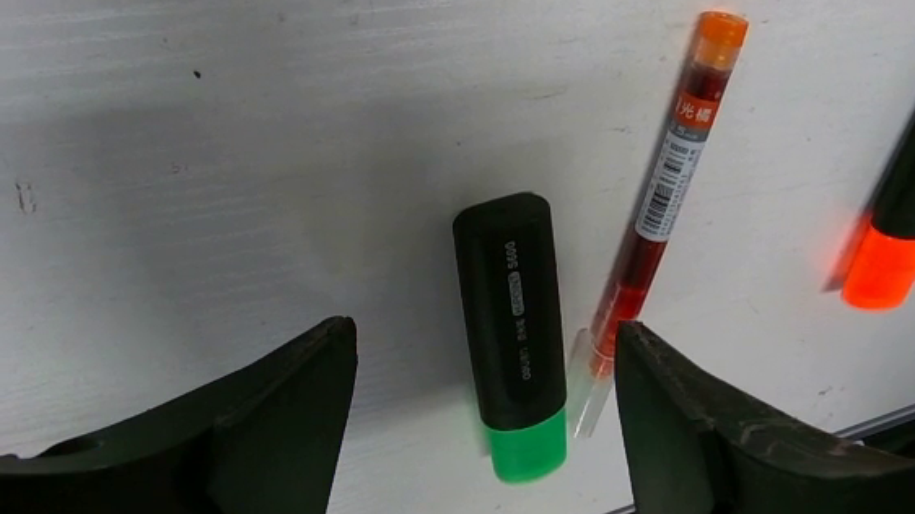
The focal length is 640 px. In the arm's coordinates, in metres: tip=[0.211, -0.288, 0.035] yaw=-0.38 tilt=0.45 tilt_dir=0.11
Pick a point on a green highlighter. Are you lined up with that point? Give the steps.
Green highlighter: at (505, 235)
Going straight down, the gripper lands at: (462, 296)
Gap right in the image ≈ 0.011 m
Gap up in the image ≈ 0.018 m
Image right, in the arm's axes = (cos(yaw), sin(yaw)) = (cos(-0.38), sin(-0.38)) = (0.929, -0.371)
Image up, in the arm's axes = (-sin(yaw), cos(yaw)) = (0.371, 0.929)
Move = gap right * image right + gap up * image up = 0.011 * (0.929, -0.371) + 0.018 * (0.371, 0.929) = (0.017, 0.013) m
Target = tip + move = (0.211, -0.288) + (0.017, 0.013) = (0.228, -0.275) m
Length of the move = sqrt(0.017^2 + 0.013^2) = 0.021 m
Lined up (within 0.02 m)? 0.021 >= 0.02, so no
